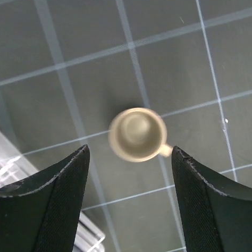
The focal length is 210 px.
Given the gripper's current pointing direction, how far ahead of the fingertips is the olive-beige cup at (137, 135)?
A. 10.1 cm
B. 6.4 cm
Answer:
A
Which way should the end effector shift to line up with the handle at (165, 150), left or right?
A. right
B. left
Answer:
A
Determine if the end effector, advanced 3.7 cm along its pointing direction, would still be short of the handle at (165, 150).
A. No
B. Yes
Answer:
B
